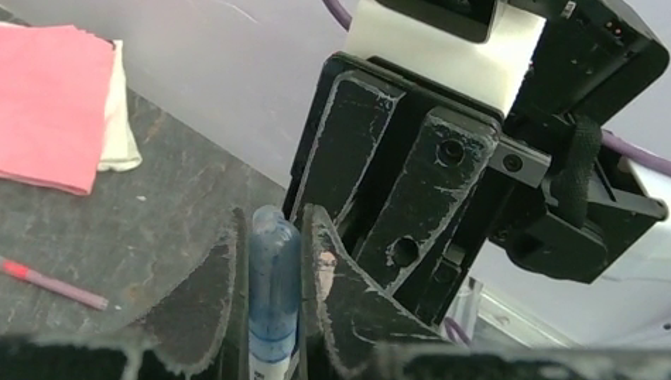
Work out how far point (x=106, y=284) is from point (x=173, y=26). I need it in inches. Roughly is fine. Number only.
14
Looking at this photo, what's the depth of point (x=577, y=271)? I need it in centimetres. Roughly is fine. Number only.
30
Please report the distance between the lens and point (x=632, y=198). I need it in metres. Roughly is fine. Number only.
0.31
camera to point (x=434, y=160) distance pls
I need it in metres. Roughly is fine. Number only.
0.18
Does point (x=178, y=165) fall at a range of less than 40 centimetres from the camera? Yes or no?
no
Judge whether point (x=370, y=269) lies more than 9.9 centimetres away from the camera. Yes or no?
yes
